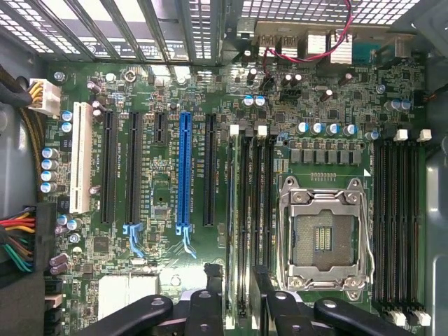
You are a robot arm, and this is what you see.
the bare CPU socket located at x=323, y=233 range from camera: 22.8 centimeters.
camera range to the point at x=232, y=294: 22.3 centimeters.
direct distance the point at x=189, y=233–the bare CPU socket located at x=323, y=233: 11.1 centimeters.
the point at x=413, y=119 distance from the point at x=429, y=100: 1.9 centimeters.
the point at x=182, y=165 z-depth: 22.0 centimeters.
lens-to-point at x=189, y=233 distance: 22.6 centimeters.
